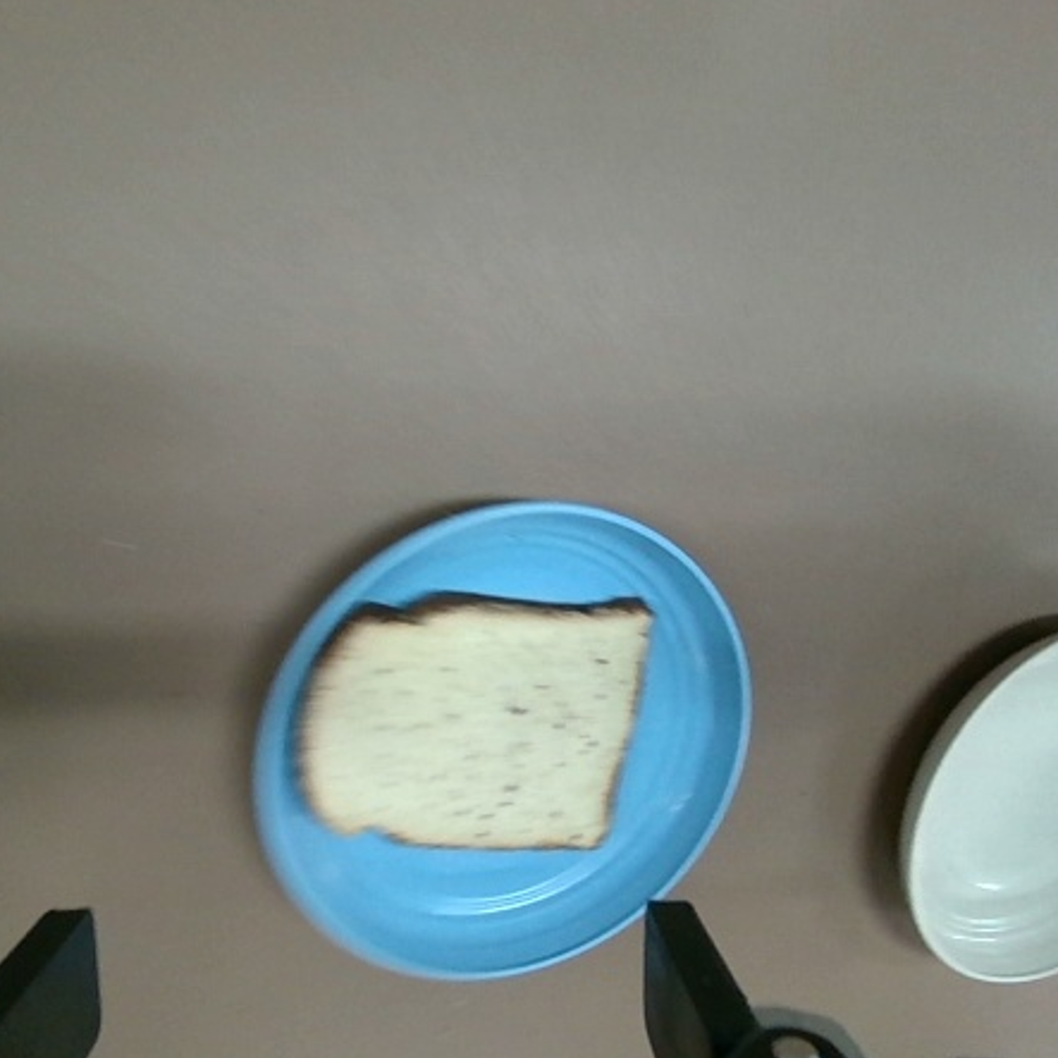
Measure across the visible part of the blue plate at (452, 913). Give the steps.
Physical span ≈ 19.7 cm
Edges: (318, 924), (686, 556)
Apparent span = √((686 - 318)² + (924 - 556)²) = 520 px
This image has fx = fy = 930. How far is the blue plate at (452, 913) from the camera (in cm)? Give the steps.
Distance from the camera = focal length × physical span / apparent span = 930 × 19.7 / 520 = 35.2 cm
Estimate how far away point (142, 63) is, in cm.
28.2
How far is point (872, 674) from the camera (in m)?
0.429
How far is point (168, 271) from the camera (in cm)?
29.9
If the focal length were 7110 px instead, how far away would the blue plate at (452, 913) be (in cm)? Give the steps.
Distance from the camera = focal length × physical span / apparent span = 7110 × 19.7 / 520 = 269.4 cm
